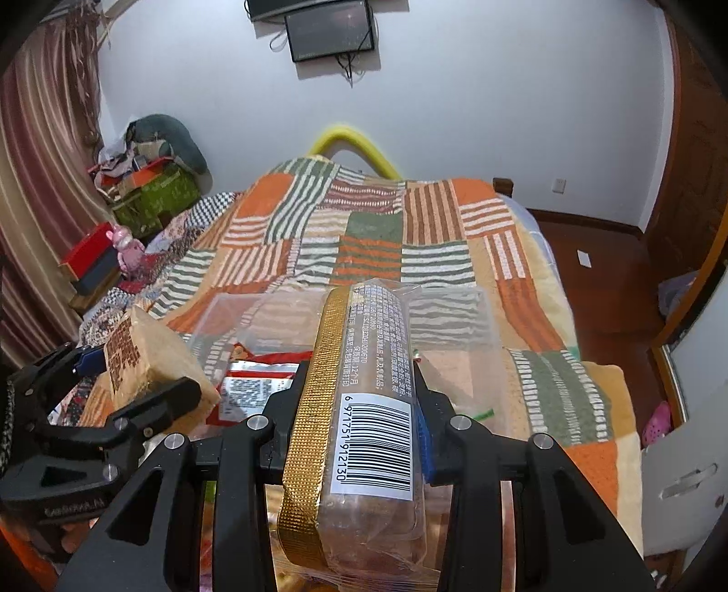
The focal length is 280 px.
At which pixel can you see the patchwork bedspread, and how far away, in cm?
[387, 237], 51.7 cm

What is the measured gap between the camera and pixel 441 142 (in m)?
1.231

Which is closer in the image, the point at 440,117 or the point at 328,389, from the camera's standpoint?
the point at 328,389

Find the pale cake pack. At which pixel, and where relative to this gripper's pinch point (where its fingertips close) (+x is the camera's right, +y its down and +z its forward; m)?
(144, 364), offset (-0.099, -0.008, -0.028)

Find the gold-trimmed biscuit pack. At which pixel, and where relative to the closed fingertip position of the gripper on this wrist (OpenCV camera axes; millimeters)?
(373, 387), offset (4, -10, -44)

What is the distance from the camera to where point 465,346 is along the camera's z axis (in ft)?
0.791

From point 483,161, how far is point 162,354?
158.7cm

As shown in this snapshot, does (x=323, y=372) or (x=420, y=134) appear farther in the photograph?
(x=420, y=134)

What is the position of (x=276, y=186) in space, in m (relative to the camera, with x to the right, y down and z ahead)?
(-0.208, -0.304, 0.677)

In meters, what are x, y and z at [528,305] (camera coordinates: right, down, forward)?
(0.252, 0.005, 0.356)

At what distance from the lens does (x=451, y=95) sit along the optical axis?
1.028m

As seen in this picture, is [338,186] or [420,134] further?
[420,134]

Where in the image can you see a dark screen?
(330, 30)

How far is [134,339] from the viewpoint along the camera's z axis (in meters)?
0.116

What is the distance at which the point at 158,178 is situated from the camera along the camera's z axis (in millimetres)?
1183

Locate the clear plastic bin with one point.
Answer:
[454, 314]

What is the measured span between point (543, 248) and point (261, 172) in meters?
1.526

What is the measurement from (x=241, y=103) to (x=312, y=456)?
167.0cm

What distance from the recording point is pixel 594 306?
36.78 inches

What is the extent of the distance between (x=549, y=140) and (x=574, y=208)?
1.631ft

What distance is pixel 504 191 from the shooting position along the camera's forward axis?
738 millimetres

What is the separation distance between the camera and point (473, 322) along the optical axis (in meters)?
0.216
